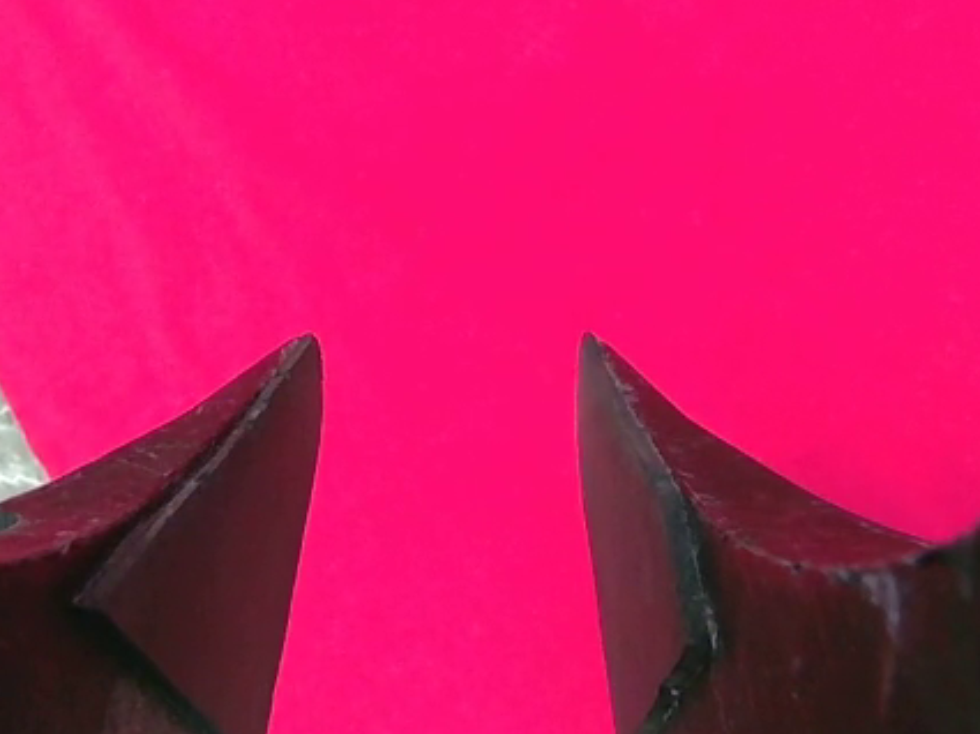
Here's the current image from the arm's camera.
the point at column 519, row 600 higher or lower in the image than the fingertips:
lower
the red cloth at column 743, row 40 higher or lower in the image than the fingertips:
higher
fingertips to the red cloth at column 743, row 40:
16 cm
